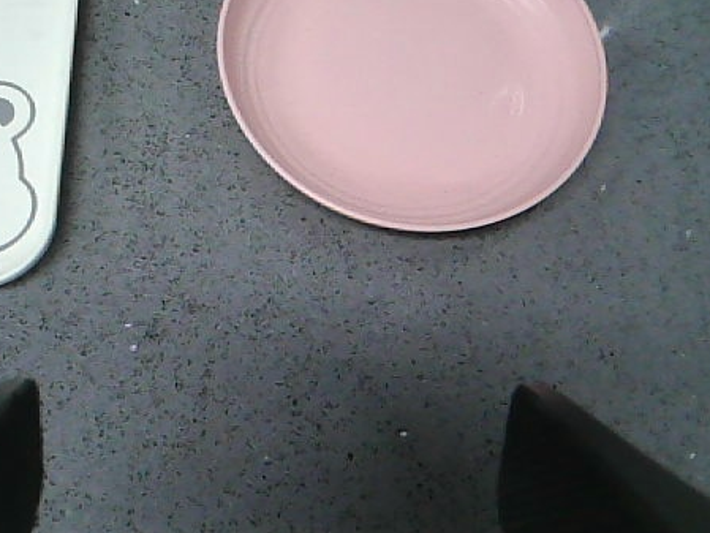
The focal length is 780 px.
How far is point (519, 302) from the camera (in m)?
0.385
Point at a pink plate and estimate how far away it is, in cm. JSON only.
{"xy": [411, 59], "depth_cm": 42.6}
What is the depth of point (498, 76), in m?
0.424
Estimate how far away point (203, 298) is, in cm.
37.4
